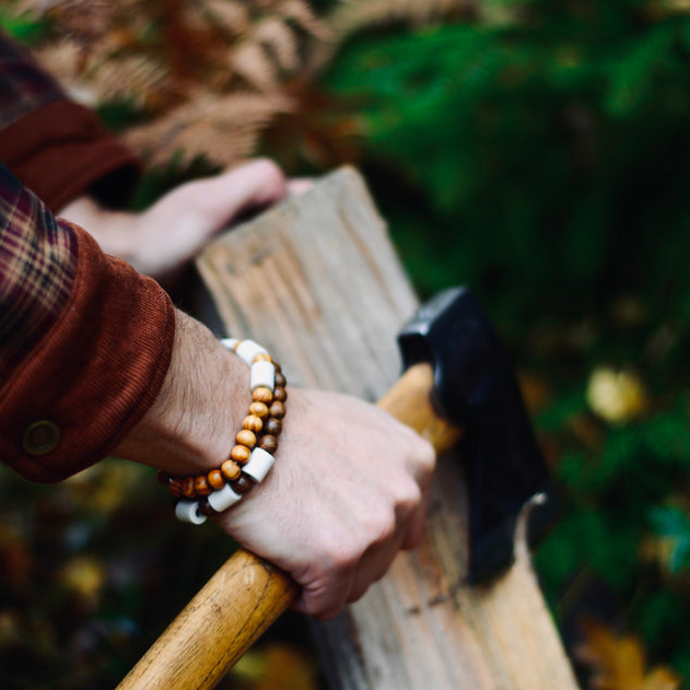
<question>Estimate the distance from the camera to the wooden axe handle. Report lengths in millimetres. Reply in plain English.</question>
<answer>Relative to the camera, the wooden axe handle sits at a depth of 508 millimetres.</answer>
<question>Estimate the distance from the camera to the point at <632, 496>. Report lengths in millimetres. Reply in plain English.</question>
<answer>Relative to the camera, the point at <632, 496> sits at a depth of 829 millimetres.</answer>
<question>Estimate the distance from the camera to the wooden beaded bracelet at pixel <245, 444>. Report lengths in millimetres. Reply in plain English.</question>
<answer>Relative to the camera, the wooden beaded bracelet at pixel <245, 444> sits at a depth of 523 millimetres.</answer>
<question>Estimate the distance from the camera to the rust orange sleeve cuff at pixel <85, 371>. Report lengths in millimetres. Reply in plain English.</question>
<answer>Relative to the camera, the rust orange sleeve cuff at pixel <85, 371> sits at a depth of 481 millimetres.</answer>
